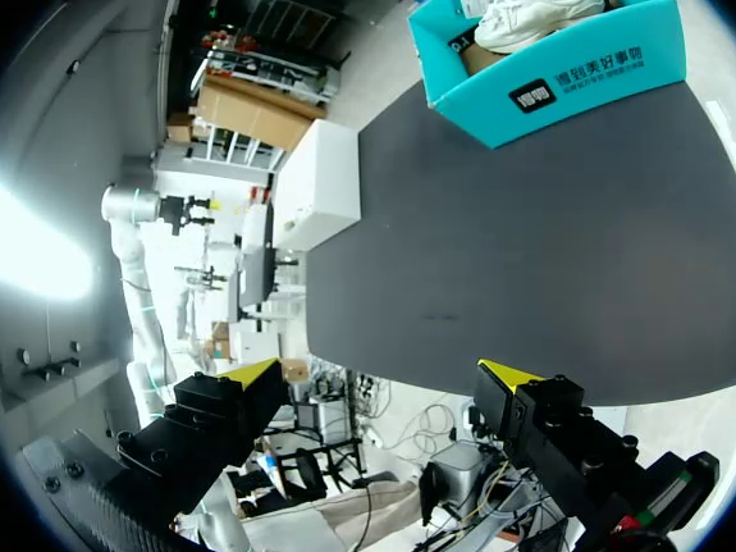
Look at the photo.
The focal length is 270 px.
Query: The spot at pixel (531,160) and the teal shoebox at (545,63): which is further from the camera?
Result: The spot at pixel (531,160)
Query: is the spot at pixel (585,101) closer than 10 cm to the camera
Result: Nope
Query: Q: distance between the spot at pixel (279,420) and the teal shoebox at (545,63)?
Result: 256.1 cm
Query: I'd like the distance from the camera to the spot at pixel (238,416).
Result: 7.2 cm
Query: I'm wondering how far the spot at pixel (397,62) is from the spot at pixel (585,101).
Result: 236.7 cm
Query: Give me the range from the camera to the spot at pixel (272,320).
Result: 394.1 cm
